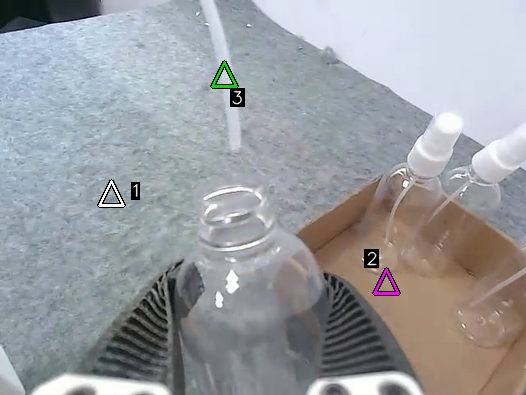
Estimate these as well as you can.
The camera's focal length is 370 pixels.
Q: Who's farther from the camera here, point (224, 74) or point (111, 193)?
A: Point (224, 74), I'd say.
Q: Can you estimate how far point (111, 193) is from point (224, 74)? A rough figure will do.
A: ~10 in
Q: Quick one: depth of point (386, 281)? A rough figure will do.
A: Point (386, 281) sits about 12 in away.
